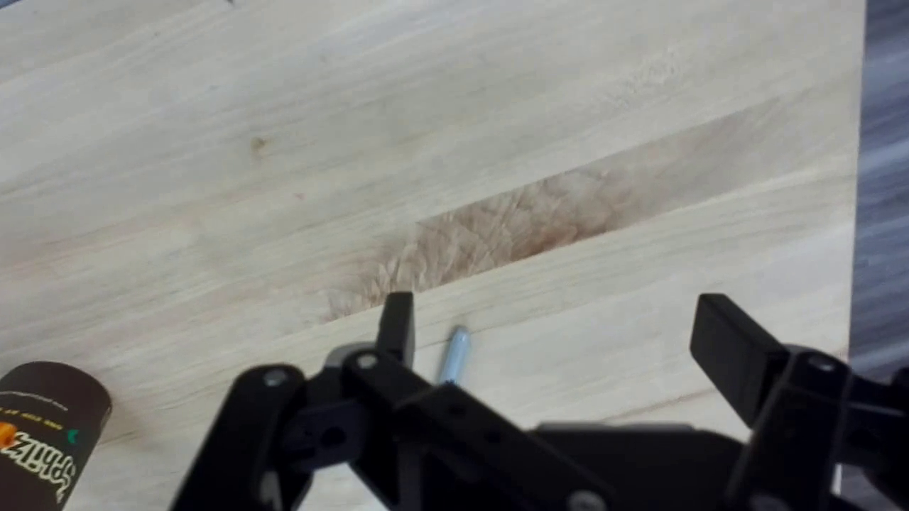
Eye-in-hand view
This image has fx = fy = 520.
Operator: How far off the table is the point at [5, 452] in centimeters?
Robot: Relative to the table, the height of the point at [5, 452] is 6.6 cm.
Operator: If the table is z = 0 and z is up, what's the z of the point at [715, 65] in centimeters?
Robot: Relative to the table, the height of the point at [715, 65] is 0.0 cm.
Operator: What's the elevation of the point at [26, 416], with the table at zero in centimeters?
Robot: Relative to the table, the height of the point at [26, 416] is 4.4 cm.
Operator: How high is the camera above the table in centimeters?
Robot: The lens's height over the table is 24.9 cm.
